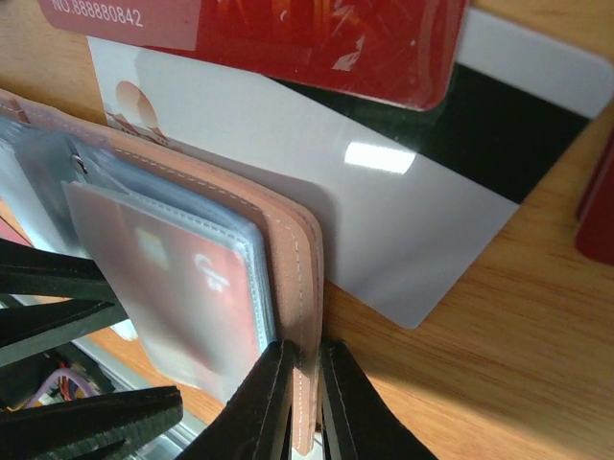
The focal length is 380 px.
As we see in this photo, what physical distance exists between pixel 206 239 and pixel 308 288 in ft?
0.074

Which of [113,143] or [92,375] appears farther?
[92,375]

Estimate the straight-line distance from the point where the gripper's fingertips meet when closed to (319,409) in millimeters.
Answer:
31

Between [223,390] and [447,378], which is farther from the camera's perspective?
[223,390]

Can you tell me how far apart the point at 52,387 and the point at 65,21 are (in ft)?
1.366

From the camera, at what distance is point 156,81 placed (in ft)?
0.241

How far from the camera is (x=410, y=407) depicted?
9.1cm

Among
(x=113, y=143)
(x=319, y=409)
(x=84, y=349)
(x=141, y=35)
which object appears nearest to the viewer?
(x=141, y=35)

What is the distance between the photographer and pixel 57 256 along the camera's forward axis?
4.34 inches

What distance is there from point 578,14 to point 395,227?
1.38 inches

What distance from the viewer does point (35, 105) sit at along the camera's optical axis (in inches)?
4.09

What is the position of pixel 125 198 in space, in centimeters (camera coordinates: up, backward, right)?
(0.6, -8.4, -4.0)

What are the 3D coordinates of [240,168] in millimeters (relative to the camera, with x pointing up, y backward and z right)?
(12, -75, -13)

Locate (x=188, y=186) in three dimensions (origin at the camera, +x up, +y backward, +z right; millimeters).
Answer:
(9, -81, -25)

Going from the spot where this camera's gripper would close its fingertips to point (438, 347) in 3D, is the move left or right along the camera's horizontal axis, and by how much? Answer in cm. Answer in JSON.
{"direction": "right", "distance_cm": 2.5}

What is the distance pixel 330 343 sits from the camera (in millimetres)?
88

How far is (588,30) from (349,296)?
0.189ft

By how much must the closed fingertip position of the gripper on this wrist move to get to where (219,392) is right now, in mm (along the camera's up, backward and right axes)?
(-24, -35, -30)

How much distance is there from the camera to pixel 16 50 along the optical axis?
0.321 feet

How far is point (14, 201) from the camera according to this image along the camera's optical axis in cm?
12.8

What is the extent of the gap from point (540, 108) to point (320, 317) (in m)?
0.058

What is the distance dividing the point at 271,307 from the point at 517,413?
0.173ft

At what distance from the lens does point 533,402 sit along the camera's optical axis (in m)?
0.067

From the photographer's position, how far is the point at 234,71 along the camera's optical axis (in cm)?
6.1

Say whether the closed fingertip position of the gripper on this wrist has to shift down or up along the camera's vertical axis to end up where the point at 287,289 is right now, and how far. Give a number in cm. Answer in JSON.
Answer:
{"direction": "up", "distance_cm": 2.1}

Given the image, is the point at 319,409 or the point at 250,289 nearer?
the point at 250,289

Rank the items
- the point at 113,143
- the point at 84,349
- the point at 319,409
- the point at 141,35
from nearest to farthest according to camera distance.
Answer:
the point at 141,35, the point at 113,143, the point at 319,409, the point at 84,349
